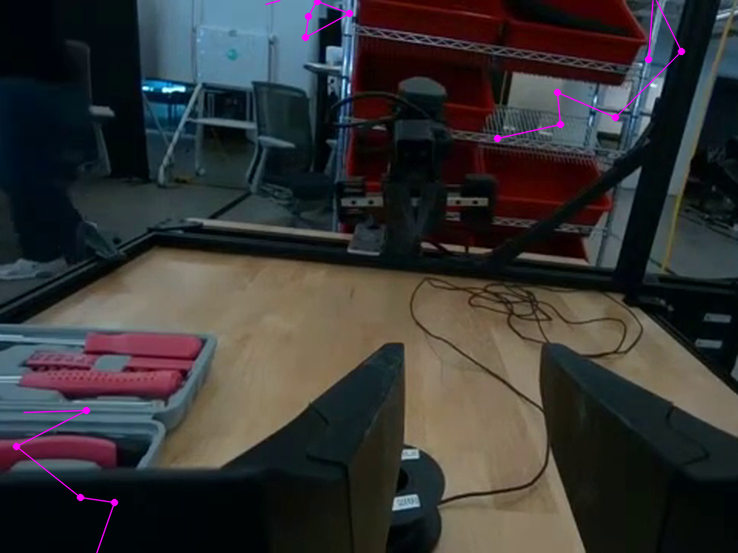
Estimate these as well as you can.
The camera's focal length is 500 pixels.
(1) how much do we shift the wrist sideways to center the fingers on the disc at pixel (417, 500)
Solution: 19 mm to the left
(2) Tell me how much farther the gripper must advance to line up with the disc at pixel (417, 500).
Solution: about 125 mm
